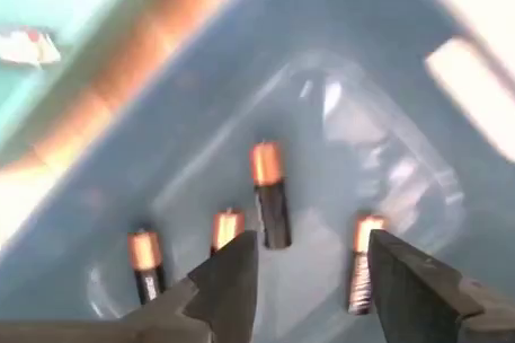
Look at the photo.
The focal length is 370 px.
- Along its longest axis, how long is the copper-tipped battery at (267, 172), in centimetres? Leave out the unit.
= 4.9
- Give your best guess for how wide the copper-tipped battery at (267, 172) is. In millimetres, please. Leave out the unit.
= 13
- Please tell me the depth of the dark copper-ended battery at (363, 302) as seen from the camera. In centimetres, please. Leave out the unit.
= 18.0
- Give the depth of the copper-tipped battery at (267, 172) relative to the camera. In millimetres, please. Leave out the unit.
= 164
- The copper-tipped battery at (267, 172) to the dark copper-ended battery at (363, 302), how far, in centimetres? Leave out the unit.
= 8.0
